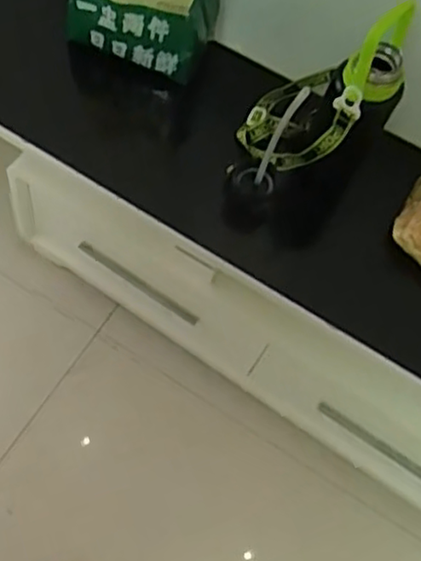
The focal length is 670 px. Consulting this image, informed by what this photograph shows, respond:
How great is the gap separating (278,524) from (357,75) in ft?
3.06

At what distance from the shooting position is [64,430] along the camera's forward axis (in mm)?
1432

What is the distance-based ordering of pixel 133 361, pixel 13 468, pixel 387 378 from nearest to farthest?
pixel 387 378 → pixel 13 468 → pixel 133 361

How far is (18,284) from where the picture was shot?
149.2cm

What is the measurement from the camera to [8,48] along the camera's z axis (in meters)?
1.30

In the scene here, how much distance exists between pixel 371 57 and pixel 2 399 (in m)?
0.96

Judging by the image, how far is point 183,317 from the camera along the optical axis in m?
1.34

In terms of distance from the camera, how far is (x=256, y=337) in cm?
125.9

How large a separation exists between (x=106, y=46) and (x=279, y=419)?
0.82 m

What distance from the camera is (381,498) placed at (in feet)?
4.61

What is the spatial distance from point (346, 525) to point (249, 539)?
20.1cm

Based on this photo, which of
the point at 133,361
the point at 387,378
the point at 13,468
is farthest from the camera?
the point at 133,361

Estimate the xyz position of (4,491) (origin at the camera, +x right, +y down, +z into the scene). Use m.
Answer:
(-0.412, 0.425, 1.284)

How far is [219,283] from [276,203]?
0.659ft

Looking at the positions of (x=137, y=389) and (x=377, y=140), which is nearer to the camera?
(x=377, y=140)

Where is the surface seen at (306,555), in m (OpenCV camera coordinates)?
(0.196, 0.573, 1.413)

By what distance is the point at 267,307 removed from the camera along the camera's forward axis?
3.785 feet

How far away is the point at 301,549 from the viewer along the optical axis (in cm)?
141.9

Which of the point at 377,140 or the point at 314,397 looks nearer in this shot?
the point at 377,140

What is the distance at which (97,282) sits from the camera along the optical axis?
1.45 metres

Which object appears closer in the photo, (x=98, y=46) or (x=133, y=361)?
(x=98, y=46)

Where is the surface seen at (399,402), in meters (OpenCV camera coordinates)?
(0.299, 0.200, 1.136)

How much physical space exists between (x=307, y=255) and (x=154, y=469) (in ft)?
1.87
